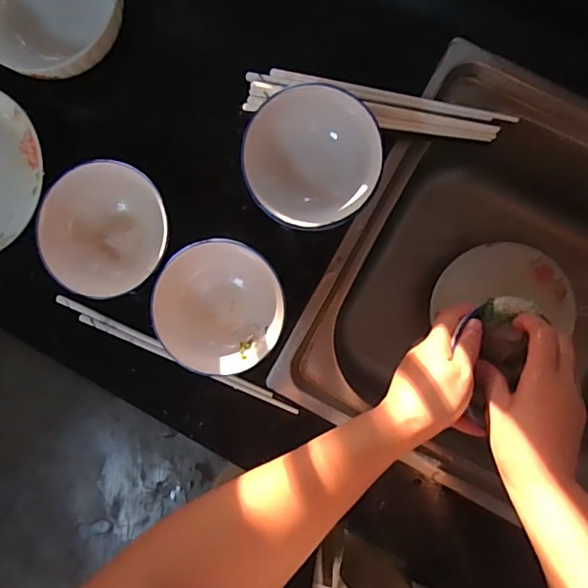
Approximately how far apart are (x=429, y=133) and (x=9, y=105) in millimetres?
416

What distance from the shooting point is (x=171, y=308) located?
1.566 feet

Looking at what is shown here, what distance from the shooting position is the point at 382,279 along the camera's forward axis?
676mm

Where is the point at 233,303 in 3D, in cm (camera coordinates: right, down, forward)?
(-6.0, 1.0, 50.0)

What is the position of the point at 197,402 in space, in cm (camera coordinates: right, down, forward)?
(-10.1, 11.2, 52.0)

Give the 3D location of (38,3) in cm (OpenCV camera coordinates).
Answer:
(-25.6, -29.1, 49.4)

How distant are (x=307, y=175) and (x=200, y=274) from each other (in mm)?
137

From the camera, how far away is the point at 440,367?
41.7cm

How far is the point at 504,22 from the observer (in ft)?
2.039

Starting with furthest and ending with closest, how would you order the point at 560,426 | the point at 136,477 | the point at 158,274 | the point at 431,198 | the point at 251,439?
the point at 136,477 > the point at 431,198 > the point at 251,439 > the point at 158,274 > the point at 560,426

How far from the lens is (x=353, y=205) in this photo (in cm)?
45.2

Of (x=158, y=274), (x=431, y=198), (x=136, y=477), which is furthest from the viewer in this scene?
(x=136, y=477)

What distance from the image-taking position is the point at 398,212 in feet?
2.151

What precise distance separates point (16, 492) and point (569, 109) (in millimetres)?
1452

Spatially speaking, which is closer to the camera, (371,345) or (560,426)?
(560,426)

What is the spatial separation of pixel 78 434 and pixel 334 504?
117.5 centimetres

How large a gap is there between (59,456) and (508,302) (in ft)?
4.165

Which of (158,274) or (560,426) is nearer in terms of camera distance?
(560,426)

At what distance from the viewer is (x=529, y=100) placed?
53.3 cm

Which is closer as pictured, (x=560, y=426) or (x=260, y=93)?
(x=560, y=426)

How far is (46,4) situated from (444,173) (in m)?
0.487

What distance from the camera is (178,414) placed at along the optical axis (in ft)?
1.707

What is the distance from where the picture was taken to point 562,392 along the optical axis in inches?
15.98
